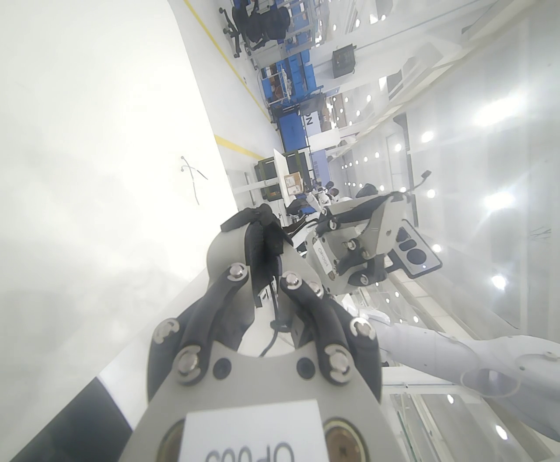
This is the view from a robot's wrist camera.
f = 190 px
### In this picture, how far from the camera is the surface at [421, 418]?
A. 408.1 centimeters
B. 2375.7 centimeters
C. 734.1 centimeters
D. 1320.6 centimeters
A

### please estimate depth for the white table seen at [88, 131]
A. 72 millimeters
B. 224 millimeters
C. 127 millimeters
B

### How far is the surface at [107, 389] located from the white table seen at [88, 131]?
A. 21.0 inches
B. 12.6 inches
A

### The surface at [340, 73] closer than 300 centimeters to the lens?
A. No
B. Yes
A

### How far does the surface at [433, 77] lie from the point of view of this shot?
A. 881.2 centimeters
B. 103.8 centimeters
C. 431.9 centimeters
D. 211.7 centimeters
C

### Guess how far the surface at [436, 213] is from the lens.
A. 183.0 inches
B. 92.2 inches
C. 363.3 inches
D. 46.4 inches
A

